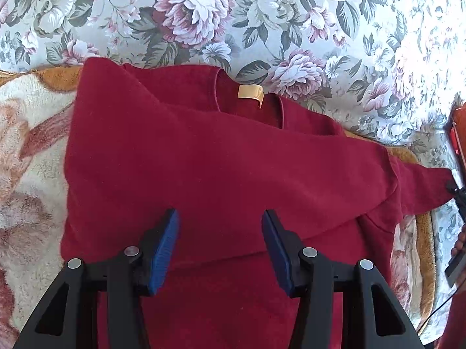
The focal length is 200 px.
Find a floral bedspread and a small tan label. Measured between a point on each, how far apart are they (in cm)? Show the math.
Floral bedspread: at (346, 55), depth ≈ 20.3 cm
Small tan label: at (248, 91), depth ≈ 21.5 cm
Gap in the image plane ≈ 15.5 cm
Depth gap = 21.5 − 20.3 = 1.2 cm
Straight-line distance = √(gap in the image plane² + depth gap²) = √(15.5² + 1.2²) = 15.5 cm
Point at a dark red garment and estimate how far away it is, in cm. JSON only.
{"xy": [152, 143], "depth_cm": 13.8}
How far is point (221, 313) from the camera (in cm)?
11.2
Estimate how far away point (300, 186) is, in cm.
16.9
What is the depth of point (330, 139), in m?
0.212
